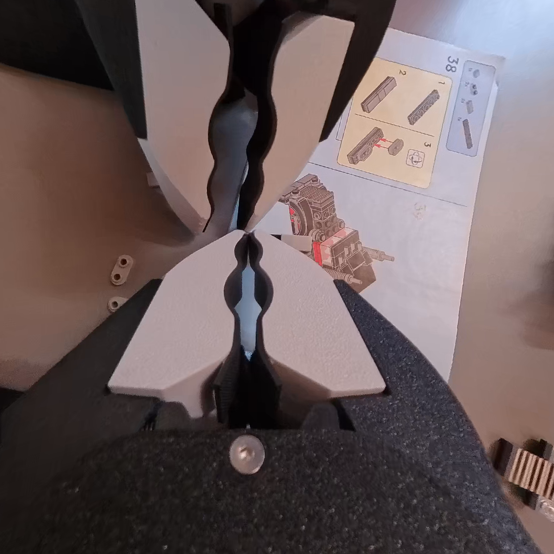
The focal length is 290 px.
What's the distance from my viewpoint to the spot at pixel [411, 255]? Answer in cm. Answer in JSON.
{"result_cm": 16.4}
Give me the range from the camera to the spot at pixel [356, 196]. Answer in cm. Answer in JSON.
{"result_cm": 16.1}
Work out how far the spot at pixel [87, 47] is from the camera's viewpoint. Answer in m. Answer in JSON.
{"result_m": 0.128}
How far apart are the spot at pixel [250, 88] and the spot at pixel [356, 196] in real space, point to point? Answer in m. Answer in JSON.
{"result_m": 0.078}
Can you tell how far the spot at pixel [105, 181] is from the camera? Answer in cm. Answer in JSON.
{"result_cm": 14.4}
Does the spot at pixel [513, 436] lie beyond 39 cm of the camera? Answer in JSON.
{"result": false}
